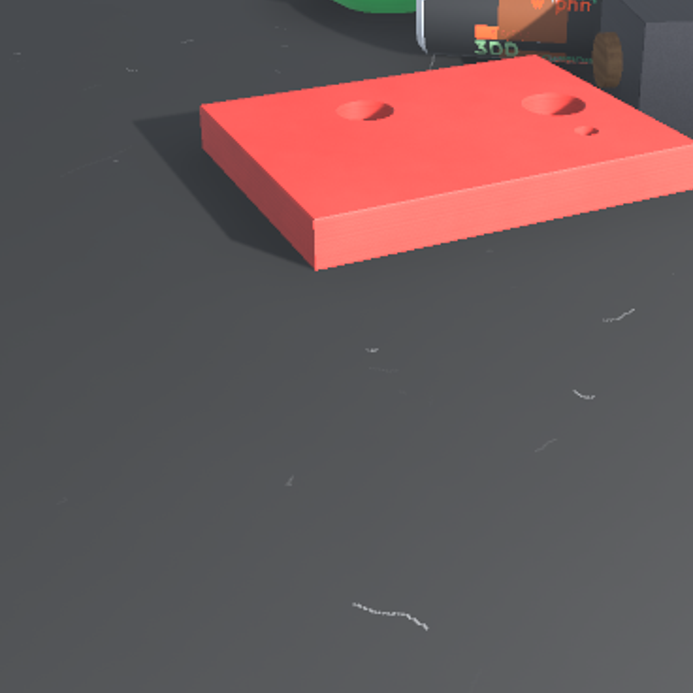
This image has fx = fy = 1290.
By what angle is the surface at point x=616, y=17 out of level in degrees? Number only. 90
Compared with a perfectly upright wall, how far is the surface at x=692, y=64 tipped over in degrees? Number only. 0
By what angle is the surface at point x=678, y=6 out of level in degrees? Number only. 0
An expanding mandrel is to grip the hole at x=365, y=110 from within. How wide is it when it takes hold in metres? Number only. 0.026
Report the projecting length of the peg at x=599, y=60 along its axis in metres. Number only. 0.008
